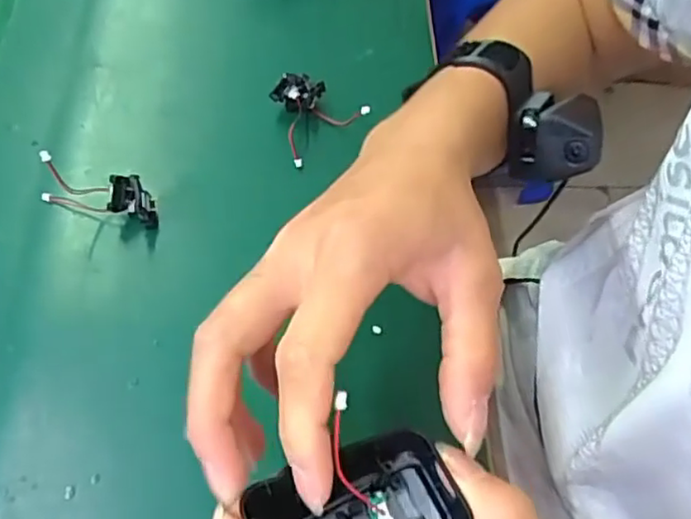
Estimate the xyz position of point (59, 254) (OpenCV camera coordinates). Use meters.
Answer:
(-0.165, -0.003, 0.355)

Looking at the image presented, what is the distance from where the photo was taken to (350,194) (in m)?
0.231

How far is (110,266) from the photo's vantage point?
1.166 feet

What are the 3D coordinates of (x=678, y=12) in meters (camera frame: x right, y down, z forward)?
(0.161, -0.120, 0.321)

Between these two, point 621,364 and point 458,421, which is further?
point 621,364

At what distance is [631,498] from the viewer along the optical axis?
0.357 metres

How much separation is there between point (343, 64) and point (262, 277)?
0.902ft

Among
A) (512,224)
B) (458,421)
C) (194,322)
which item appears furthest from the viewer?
(512,224)

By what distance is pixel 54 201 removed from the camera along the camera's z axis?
0.362 m

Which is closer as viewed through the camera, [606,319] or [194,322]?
[194,322]

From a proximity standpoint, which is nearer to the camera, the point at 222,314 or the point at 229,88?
the point at 222,314

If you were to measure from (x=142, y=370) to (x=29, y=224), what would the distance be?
115mm

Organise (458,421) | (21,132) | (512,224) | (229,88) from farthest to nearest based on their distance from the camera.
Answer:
(512,224) > (229,88) > (21,132) > (458,421)

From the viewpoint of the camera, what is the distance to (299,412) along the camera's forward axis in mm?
193

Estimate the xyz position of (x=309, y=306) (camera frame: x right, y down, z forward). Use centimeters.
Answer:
(-1.2, 1.5, 20.5)

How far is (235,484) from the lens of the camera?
20.1cm

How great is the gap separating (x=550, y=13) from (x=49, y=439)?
14.10 inches

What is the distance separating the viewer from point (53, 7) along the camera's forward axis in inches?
17.67

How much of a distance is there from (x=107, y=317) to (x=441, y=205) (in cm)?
20.3

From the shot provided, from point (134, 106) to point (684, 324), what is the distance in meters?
0.342

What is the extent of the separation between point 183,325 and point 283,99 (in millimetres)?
163

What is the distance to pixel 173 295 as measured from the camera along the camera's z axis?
350 mm

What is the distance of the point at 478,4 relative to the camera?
2.978 ft
